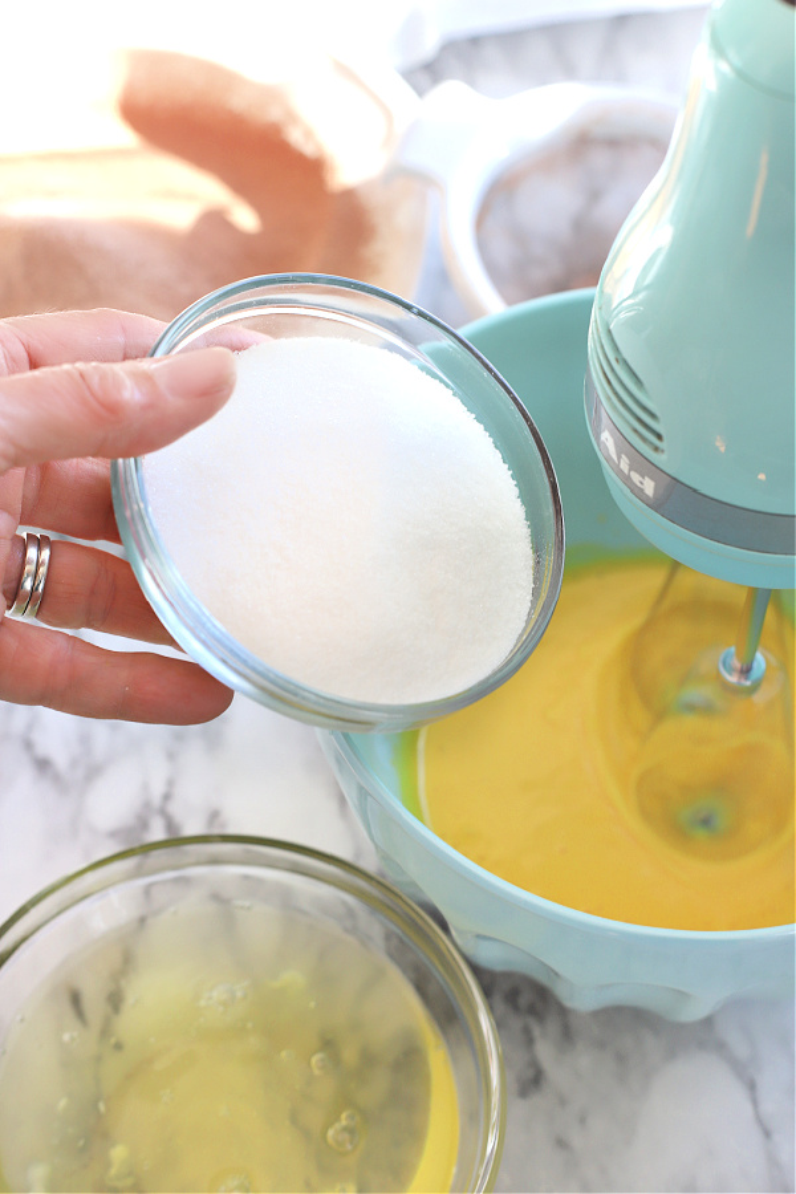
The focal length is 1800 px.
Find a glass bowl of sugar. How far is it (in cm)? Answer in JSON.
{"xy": [346, 510], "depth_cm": 36.9}
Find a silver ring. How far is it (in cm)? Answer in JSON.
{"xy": [32, 576], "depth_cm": 43.7}
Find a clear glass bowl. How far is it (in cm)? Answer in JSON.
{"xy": [434, 358], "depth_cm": 41.3}
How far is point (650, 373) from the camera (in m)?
0.332
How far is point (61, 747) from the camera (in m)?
0.463
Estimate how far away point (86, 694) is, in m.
0.434
